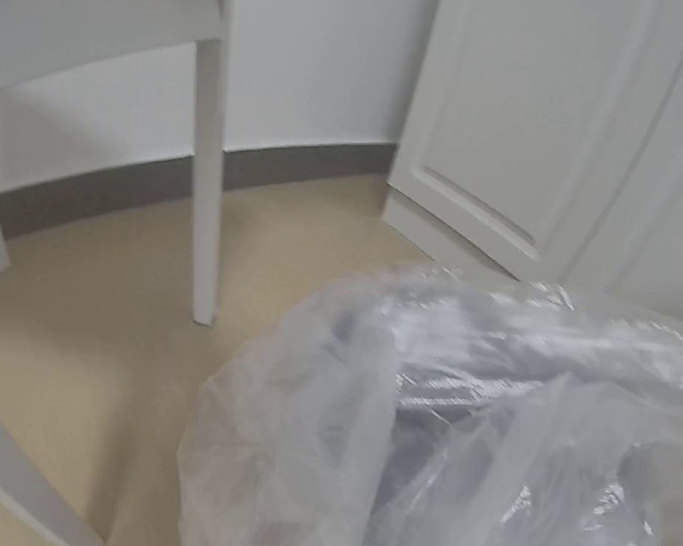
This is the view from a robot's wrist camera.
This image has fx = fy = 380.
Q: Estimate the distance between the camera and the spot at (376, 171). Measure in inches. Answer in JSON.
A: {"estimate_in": 44.5}
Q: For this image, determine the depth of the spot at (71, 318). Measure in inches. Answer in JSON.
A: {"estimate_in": 17.4}
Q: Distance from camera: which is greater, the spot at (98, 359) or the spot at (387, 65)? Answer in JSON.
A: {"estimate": "spot at (387, 65)"}
